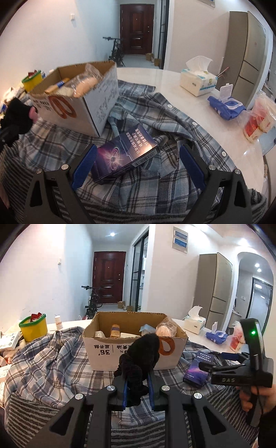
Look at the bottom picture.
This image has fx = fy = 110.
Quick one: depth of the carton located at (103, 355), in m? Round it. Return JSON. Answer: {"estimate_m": 0.20}
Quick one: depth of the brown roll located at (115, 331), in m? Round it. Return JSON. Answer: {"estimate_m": 0.24}
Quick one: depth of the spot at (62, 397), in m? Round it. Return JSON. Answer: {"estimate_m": 0.13}
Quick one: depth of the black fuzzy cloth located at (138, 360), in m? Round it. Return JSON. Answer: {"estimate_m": 0.11}
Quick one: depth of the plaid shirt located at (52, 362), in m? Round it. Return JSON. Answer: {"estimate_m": 0.21}
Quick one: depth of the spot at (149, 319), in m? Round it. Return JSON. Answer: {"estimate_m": 0.31}
